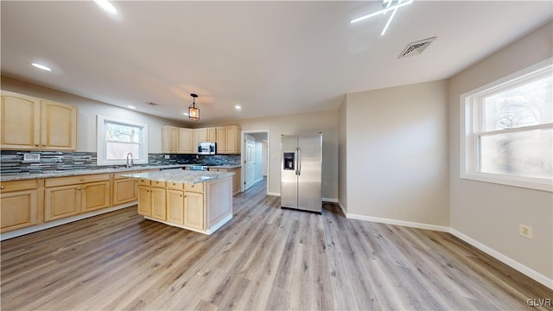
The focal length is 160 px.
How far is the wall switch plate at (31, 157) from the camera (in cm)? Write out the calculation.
Endpoints: (23, 157), (40, 157)
Actual span ~ 29.5 cm
Span in the image = 40 - 23 = 17 px
Distance = focal length * actual span / span in the image = 160 * 29.5 / 17 = 277.6 cm
